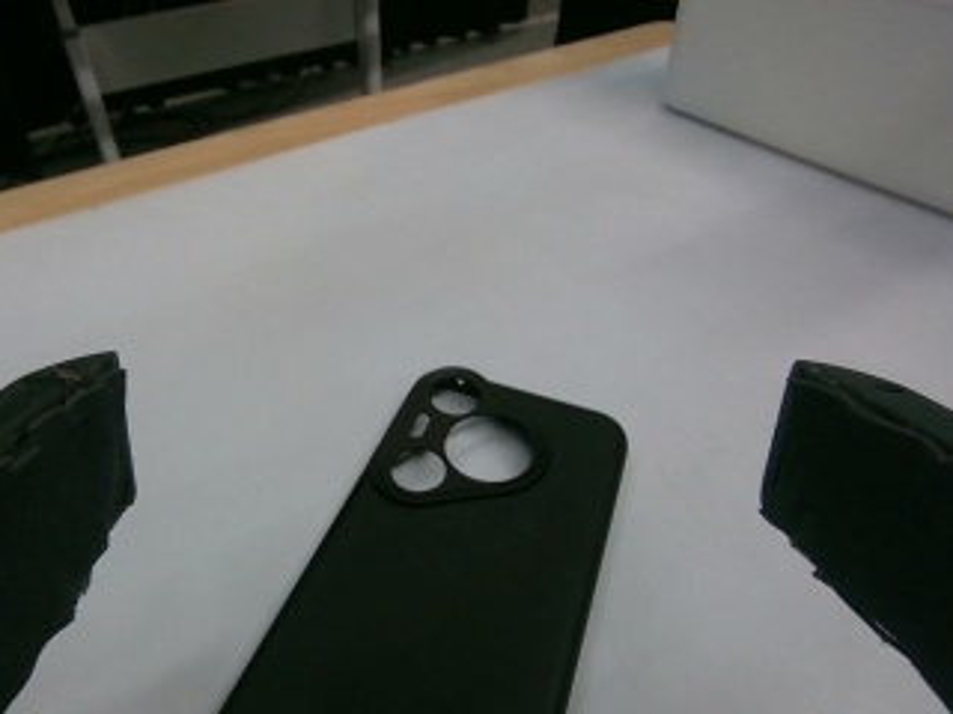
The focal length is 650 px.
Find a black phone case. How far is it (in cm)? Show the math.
Location: (442, 581)
Endpoints: (327, 536), (590, 600)
Size in the image = √((590 - 327)² + (600 - 536)²) = 271 px
Actual size ≈ 7.6 cm
Depth = focal length × actual size / size in the image = 650 × 7.6 / 271 = 18.2 cm
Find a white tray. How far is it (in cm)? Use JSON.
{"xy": [856, 102], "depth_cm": 34.0}
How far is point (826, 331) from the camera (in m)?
0.269
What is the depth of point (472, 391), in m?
0.237
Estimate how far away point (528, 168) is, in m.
0.384
